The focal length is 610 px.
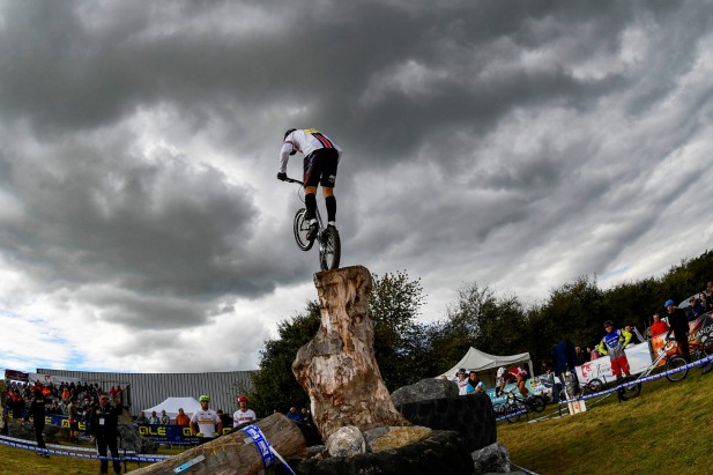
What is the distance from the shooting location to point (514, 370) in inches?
1042

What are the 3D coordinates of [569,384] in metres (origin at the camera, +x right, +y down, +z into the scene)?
(5.80, 4.01, 16.45)

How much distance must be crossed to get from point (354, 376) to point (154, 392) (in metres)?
46.1

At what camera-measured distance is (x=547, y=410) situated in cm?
1886

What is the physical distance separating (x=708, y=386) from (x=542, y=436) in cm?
319

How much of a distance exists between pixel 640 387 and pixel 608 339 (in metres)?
1.85

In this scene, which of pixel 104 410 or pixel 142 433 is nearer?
pixel 104 410

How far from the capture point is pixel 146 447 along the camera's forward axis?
77.4 ft

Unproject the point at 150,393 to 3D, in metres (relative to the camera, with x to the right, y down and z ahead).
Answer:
(-16.64, 12.67, 50.55)

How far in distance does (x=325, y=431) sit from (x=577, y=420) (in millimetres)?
6389

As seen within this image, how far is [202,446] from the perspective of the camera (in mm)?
6909

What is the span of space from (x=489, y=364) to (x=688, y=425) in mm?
20664

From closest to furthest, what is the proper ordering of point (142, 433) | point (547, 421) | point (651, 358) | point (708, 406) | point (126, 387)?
point (708, 406) < point (547, 421) < point (651, 358) < point (142, 433) < point (126, 387)

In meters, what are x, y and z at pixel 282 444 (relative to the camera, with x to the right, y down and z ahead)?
(-0.84, 2.36, 7.04)

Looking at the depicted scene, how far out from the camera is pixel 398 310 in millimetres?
48221

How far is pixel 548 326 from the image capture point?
163 feet

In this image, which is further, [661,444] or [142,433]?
[142,433]

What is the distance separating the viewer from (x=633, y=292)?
4825 centimetres

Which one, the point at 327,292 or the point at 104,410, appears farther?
the point at 104,410

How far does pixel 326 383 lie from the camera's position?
8877 millimetres

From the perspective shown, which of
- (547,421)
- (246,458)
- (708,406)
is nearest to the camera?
(246,458)

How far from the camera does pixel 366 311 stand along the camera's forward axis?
31.7ft

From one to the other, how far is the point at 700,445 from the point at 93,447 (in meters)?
22.7
